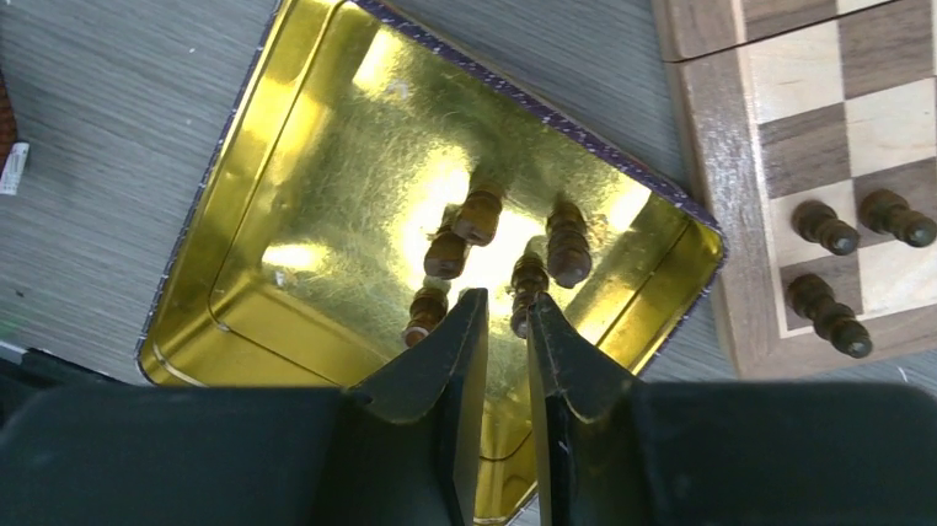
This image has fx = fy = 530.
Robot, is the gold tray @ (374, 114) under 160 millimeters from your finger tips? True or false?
True
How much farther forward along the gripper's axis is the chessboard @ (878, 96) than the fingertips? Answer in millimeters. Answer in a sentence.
Projected onto the approach axis, the distance from the fingertips to the chessboard @ (878, 96) comes to 77 millimeters.
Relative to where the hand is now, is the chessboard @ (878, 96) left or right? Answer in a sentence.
Relative to the end effector, the chessboard @ (878, 96) falls on the right.
